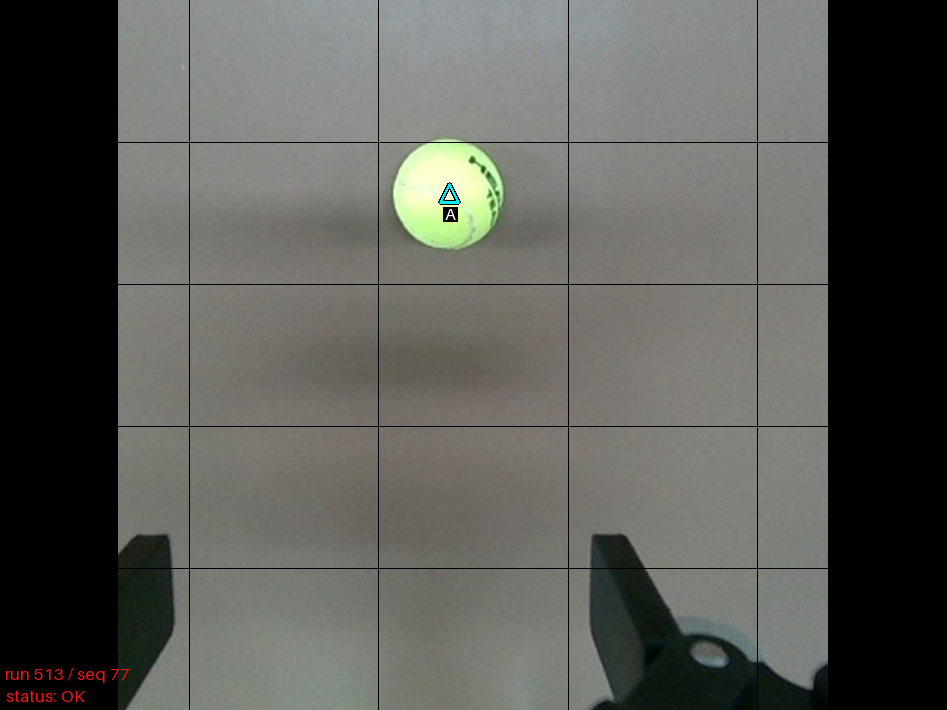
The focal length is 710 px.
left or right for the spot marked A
Right.

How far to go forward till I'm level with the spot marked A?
25.1cm.

